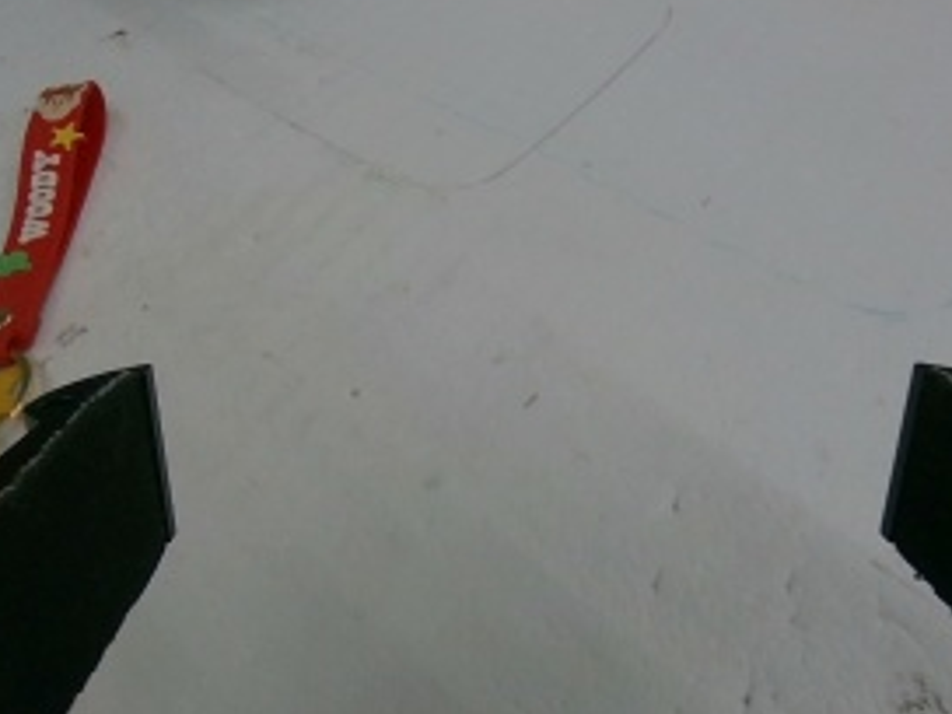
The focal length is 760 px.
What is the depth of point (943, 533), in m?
0.084
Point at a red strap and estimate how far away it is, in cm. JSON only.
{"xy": [61, 145], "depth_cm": 23.3}
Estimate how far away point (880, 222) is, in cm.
21.8
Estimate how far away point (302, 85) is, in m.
0.265
